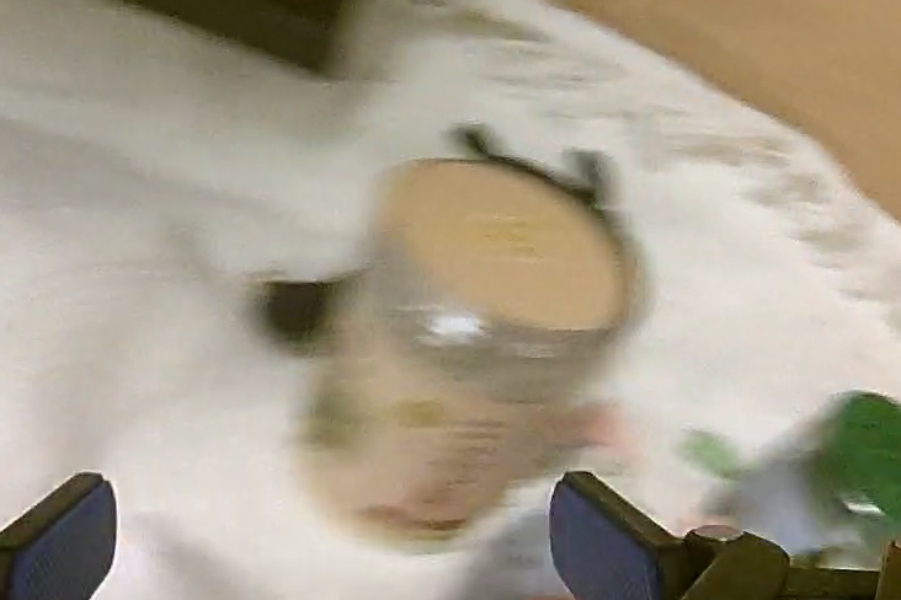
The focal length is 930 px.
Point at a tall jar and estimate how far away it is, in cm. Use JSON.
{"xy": [488, 304], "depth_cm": 22.1}
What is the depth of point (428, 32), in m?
0.377
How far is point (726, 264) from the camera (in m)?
0.376
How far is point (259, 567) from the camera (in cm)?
25.8
